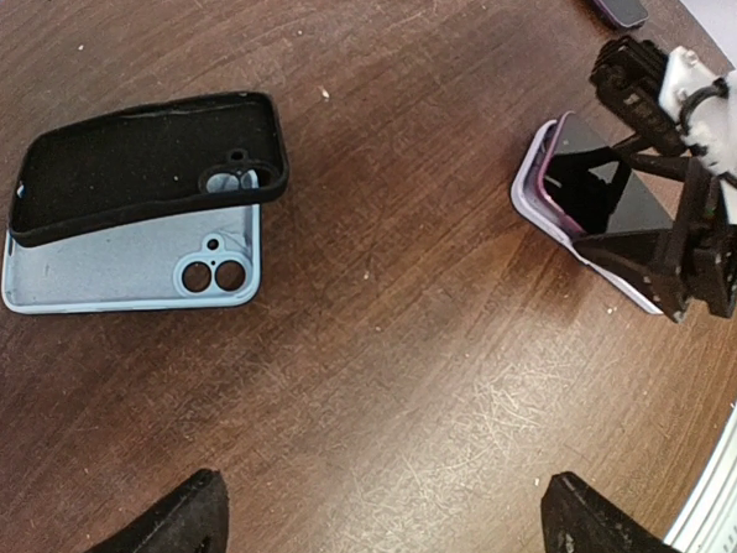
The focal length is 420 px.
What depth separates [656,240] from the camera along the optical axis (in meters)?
0.17

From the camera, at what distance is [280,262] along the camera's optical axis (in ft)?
0.70

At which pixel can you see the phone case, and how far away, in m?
(150, 166), 0.190 m

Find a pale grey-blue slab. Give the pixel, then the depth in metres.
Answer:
(113,274), 0.190 metres

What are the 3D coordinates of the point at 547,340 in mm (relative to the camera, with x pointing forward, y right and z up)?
(234, 108, -39)

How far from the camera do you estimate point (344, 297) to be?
0.22 m

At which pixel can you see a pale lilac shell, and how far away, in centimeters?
(528, 203), 23.3 centimeters

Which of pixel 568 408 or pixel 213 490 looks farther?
pixel 568 408

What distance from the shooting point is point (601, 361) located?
0.24 metres

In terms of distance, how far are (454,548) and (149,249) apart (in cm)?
23.7

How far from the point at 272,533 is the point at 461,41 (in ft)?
1.10

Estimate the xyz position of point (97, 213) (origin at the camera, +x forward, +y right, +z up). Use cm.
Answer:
(17.1, -13.1, 3.1)

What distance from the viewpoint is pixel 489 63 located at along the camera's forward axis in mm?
262

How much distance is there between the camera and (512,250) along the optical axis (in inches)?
9.41

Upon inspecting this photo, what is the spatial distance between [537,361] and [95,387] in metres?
0.25

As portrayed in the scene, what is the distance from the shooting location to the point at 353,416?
0.21 metres

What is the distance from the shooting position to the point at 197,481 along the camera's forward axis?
0.08 meters

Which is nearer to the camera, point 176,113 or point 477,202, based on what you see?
point 176,113

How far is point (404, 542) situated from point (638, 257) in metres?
0.20

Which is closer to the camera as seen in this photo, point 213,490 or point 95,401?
point 213,490
